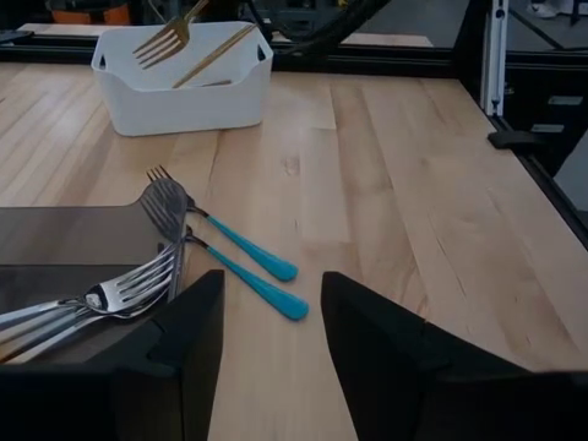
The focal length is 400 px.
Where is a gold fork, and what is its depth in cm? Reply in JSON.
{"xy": [168, 42], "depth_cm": 47.3}
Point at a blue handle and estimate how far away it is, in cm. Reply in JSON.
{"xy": [273, 263], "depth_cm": 31.5}
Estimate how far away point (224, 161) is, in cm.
42.5
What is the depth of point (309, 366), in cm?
25.6
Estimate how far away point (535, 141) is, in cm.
44.1
